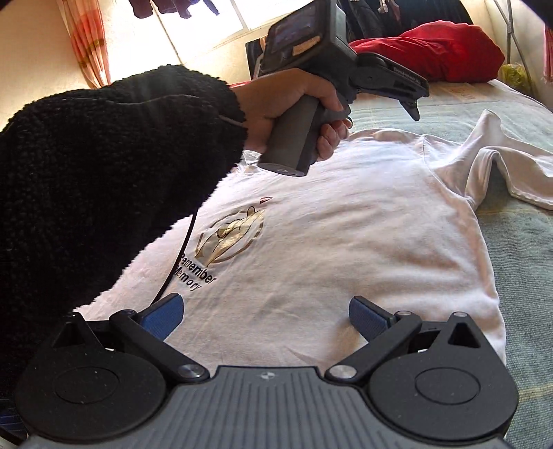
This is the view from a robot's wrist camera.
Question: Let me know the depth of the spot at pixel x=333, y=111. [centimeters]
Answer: Approximately 20 centimeters.

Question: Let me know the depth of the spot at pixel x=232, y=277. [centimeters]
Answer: Approximately 21 centimeters.

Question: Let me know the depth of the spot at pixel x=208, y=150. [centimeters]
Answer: Approximately 13 centimeters.

